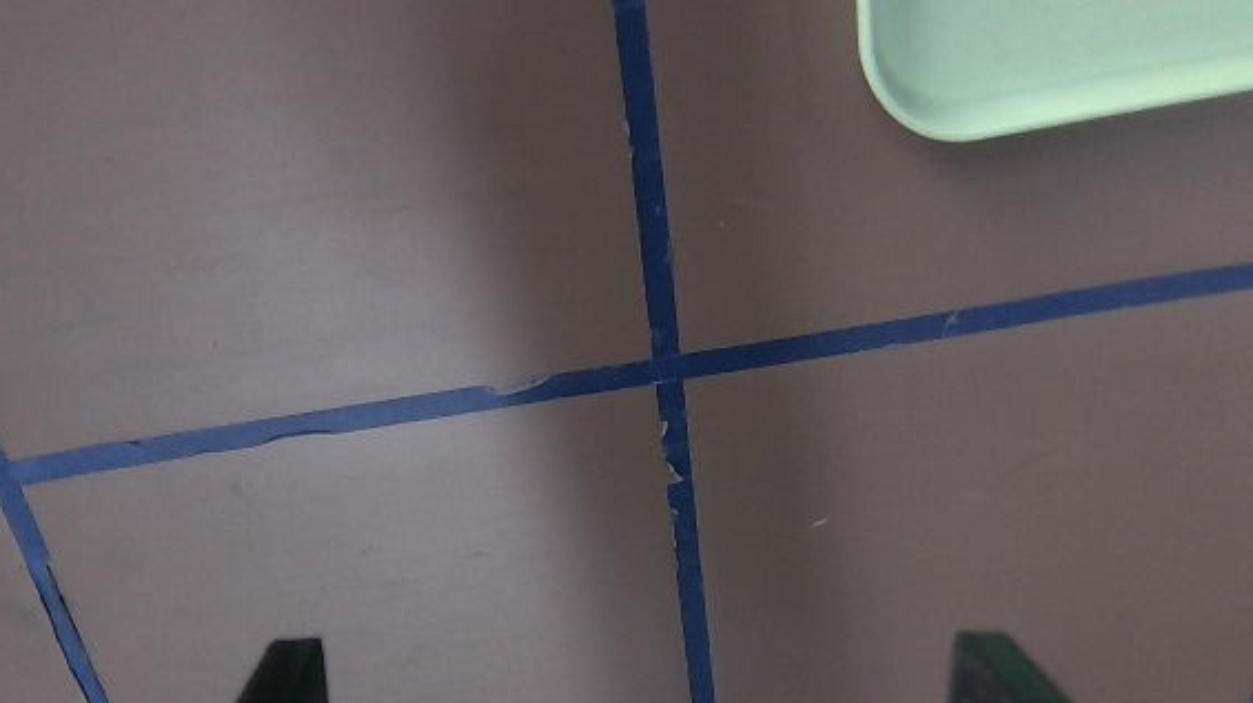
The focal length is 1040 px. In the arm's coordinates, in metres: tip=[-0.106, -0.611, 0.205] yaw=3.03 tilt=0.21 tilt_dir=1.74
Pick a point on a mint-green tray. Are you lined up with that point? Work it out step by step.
Mint-green tray: at (1027, 3)
Where the gripper would land: (569, 275)
Error right in the image: about 0.144 m
Error up in the image: about 0.082 m
Image right, in the arm's axes = (cos(yaw), sin(yaw)) = (cos(3.03), sin(3.03)) = (-0.994, 0.111)
Image up, in the arm's axes = (-sin(yaw), cos(yaw)) = (-0.111, -0.994)
Move = error right * image right + error up * image up = 0.144 * (-0.994, 0.111) + 0.082 * (-0.111, -0.994) = (-0.152, -0.066) m
New position = tip + move = (-0.106, -0.611) + (-0.152, -0.066) = (-0.258, -0.677) m
Length of the move = sqrt((-0.152)^2 + (-0.066)^2) = 0.166 m
Lined up (within 0.02 m)? 0.166 >= 0.02, so no
